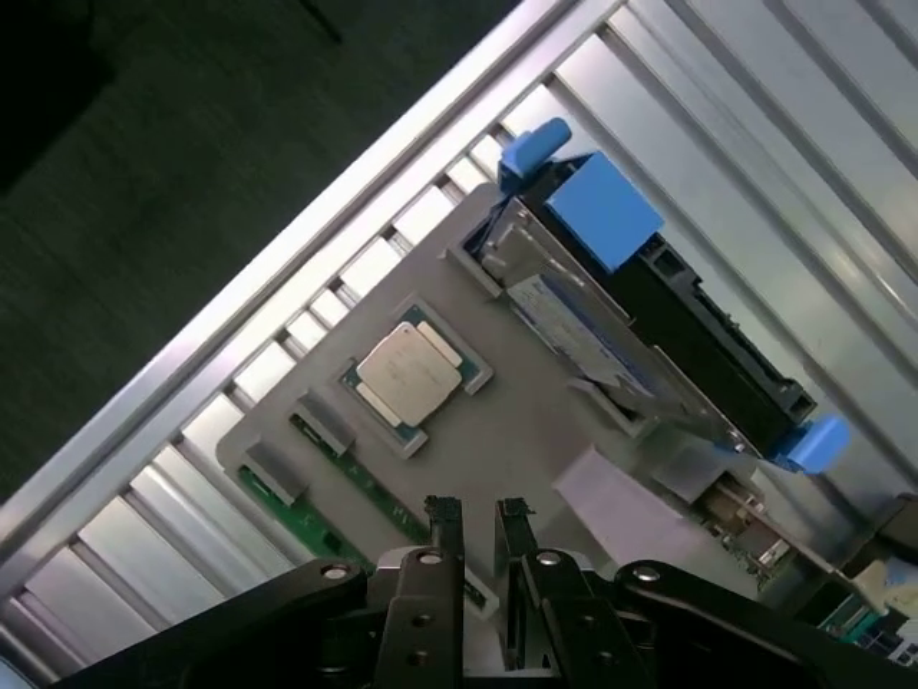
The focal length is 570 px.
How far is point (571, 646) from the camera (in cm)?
7.7
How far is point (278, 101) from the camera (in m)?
1.125
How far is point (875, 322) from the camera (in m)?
0.321
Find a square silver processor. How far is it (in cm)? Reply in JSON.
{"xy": [406, 372], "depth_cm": 28.4}
